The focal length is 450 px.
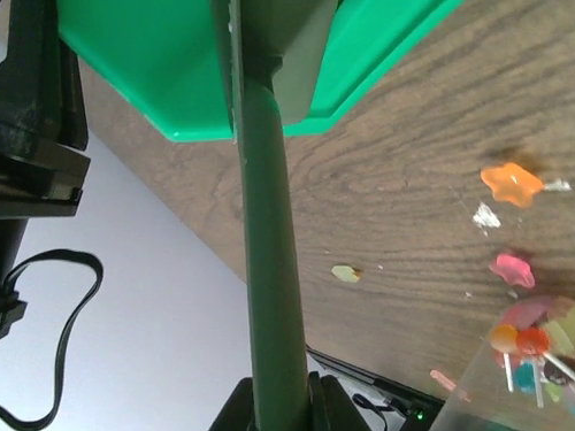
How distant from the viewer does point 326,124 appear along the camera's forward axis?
176 mm

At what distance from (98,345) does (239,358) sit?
0.222m

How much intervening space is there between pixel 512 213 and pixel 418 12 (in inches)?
4.44

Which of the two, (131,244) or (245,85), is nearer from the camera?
(245,85)

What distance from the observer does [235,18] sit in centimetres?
8.7

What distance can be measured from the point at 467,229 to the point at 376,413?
0.403 metres

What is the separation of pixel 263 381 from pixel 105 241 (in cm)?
63.4

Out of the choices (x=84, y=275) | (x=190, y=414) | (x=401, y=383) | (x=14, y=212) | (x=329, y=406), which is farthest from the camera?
(x=190, y=414)

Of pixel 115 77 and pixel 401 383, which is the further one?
pixel 401 383

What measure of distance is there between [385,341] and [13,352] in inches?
19.29

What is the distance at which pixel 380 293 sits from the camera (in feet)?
1.183

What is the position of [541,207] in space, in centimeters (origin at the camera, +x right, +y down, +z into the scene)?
(10.3, -0.3, 18.3)

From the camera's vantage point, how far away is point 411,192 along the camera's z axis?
23.4cm

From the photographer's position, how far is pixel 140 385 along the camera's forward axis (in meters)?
0.652

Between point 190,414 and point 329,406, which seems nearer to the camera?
point 329,406

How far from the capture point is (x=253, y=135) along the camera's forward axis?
0.084 meters

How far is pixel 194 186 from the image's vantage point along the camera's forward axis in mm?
476

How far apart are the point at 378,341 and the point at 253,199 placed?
41.8 cm

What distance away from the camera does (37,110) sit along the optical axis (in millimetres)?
130

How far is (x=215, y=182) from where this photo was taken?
1.383 feet

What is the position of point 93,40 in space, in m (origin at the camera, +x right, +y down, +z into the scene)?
(-0.068, -0.062, 0.159)

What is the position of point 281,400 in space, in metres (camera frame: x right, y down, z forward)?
(-0.001, 0.029, 0.069)

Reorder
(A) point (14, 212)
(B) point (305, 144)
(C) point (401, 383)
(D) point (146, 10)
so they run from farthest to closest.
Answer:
1. (C) point (401, 383)
2. (B) point (305, 144)
3. (D) point (146, 10)
4. (A) point (14, 212)
